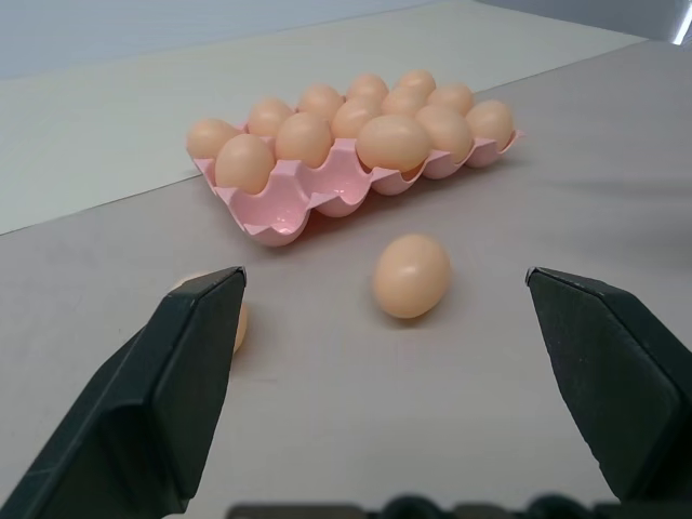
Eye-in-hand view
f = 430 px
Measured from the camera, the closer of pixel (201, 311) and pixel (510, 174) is pixel (201, 311).
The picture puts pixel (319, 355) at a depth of 20.7 cm.
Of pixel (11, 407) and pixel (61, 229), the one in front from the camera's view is pixel (11, 407).
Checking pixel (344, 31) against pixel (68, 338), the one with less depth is pixel (68, 338).
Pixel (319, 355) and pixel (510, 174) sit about 22.6 cm from each other.
